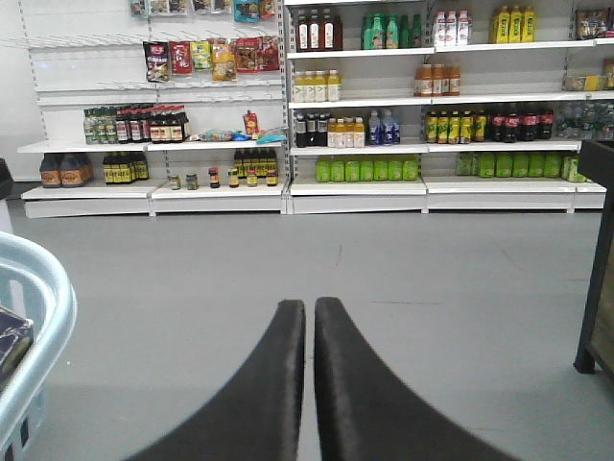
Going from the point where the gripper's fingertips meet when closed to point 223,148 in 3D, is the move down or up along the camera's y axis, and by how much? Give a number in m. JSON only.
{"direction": "up", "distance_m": 0.461}

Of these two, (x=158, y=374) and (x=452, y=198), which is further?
(x=452, y=198)

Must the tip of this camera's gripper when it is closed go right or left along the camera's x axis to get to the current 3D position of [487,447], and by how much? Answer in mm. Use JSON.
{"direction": "right", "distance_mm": 23}

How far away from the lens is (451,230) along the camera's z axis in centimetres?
276.0

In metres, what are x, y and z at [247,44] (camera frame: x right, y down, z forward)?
(-0.373, -1.125, 3.150)

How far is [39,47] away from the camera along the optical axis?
10.856 feet

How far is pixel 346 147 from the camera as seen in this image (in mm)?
3048

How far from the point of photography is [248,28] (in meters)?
3.159

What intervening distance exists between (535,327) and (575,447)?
0.599 m

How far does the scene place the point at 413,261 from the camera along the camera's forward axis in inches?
93.79

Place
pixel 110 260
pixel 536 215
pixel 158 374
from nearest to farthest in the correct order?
pixel 158 374, pixel 110 260, pixel 536 215

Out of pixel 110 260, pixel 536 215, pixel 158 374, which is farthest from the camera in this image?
pixel 536 215

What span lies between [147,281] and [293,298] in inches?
29.20

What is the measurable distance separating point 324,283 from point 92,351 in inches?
39.05

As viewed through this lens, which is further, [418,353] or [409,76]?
[409,76]

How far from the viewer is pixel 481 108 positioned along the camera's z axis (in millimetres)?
3078

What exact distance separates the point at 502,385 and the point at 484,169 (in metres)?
1.926

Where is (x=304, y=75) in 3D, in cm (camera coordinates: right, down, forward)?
(0.1, -85.8, 292.3)

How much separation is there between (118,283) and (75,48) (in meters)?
1.910

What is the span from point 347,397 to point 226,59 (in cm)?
332.5

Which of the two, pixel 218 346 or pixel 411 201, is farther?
pixel 411 201

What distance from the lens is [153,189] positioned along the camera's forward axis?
3256 mm

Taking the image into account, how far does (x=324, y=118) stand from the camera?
309.1 centimetres

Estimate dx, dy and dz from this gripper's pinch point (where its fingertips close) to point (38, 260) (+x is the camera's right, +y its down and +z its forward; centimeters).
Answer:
(-15.9, -0.2, 16.7)

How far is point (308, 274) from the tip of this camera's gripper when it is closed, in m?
2.194

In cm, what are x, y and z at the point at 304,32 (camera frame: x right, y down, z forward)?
(0.1, -110.3, 287.7)

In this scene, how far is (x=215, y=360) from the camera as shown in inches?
66.20
